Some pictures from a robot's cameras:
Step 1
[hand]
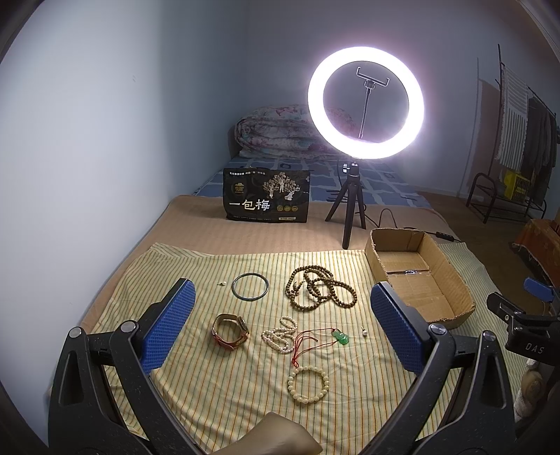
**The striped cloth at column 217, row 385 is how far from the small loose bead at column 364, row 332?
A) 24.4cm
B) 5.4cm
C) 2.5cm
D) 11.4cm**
A

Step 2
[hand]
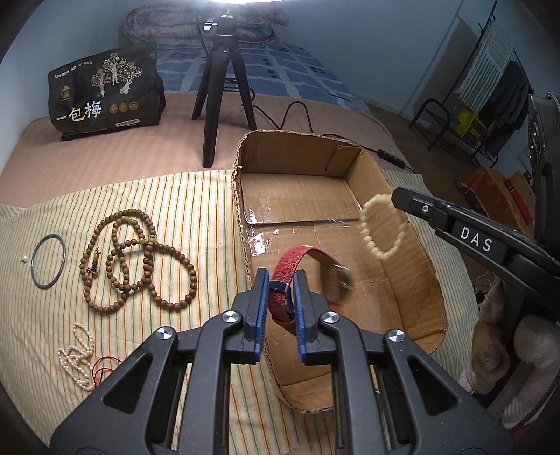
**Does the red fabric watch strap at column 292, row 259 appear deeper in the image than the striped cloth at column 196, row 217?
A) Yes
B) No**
B

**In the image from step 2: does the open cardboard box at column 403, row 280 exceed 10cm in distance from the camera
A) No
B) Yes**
B

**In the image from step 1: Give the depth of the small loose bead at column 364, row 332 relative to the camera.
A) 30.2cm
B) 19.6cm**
A

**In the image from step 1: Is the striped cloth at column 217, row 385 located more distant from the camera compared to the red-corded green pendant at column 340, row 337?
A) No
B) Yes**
A

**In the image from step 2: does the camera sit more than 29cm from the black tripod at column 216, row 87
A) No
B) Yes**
A

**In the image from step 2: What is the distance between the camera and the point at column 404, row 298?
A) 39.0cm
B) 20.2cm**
B

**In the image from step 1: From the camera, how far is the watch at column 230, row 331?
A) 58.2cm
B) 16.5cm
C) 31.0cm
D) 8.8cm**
C

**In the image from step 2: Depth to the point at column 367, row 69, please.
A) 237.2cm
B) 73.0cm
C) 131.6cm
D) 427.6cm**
C

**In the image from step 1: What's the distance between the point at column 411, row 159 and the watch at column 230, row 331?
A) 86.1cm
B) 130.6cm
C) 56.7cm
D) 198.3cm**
D

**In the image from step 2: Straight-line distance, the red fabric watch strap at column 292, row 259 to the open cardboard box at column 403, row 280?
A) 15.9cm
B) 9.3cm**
A

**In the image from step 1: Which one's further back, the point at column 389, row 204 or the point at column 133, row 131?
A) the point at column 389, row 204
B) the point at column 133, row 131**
A

